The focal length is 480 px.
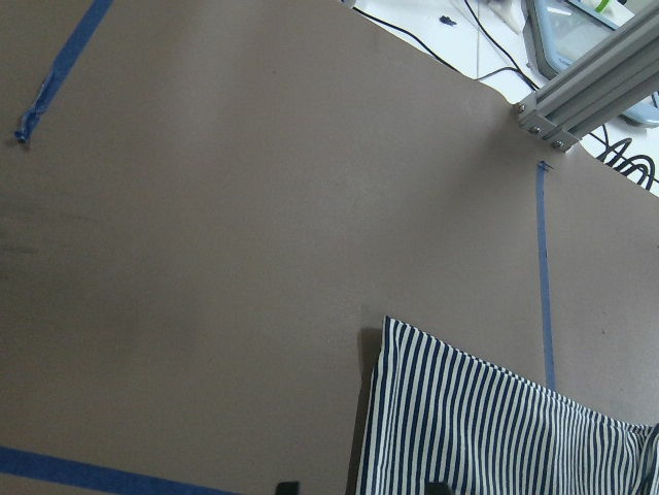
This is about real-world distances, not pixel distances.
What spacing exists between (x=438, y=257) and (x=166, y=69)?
237 mm

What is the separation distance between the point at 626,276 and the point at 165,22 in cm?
47.8

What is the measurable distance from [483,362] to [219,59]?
0.946 ft

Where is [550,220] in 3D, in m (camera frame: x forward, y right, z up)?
(0.457, 0.210, 0.029)

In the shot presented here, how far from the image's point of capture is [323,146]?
14.13 inches

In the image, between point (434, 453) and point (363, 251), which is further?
point (363, 251)

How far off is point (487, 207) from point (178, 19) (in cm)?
28.8

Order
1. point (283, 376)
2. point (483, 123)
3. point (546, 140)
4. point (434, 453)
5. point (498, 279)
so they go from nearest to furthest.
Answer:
1. point (283, 376)
2. point (434, 453)
3. point (498, 279)
4. point (483, 123)
5. point (546, 140)

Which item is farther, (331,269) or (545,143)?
(545,143)

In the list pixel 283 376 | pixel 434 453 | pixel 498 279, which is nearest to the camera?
pixel 283 376

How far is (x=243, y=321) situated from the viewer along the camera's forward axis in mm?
281

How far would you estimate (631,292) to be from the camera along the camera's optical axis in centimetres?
47.7

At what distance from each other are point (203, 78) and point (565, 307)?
1.152 ft

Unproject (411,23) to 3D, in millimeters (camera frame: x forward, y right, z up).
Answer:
(657, 112, 311)

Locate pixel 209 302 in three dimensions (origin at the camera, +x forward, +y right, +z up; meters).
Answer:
(0.276, -0.069, -0.030)

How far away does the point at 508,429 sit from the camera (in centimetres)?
33.7

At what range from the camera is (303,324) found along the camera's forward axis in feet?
0.978

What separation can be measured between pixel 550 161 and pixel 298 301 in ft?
1.099

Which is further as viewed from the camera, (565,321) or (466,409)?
(565,321)

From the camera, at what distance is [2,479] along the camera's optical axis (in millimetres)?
205

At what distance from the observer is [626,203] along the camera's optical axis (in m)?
0.535

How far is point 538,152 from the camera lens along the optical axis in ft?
1.599

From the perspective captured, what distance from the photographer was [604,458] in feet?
1.217
